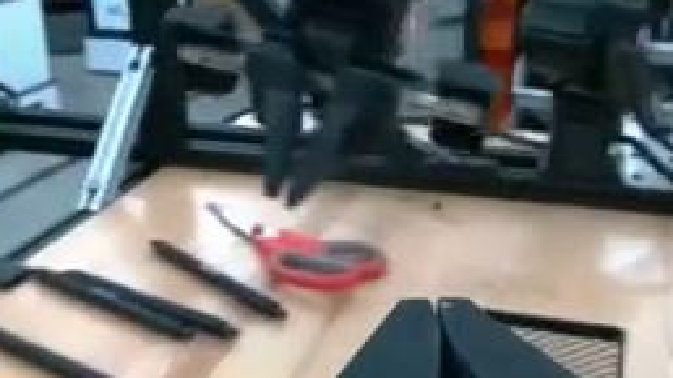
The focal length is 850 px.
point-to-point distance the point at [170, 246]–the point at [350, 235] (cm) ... 12.6
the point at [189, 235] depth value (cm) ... 61.1
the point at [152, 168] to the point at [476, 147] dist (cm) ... 36.0
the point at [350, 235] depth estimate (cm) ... 60.6
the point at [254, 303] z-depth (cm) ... 50.9
